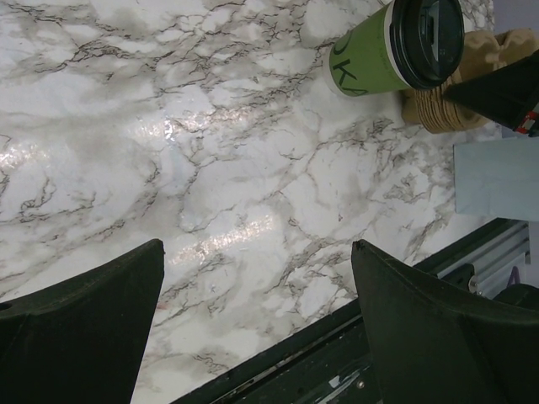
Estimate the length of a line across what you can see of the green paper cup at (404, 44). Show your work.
Physical span ≈ 13.2 cm
Edges: (326, 53), (462, 39)
Span in the image = sqrt((462 - 326)^2 + (53 - 39)^2) = 137 px
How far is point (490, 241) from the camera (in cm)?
59.1
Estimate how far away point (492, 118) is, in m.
0.329
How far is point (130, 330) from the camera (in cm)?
11.3
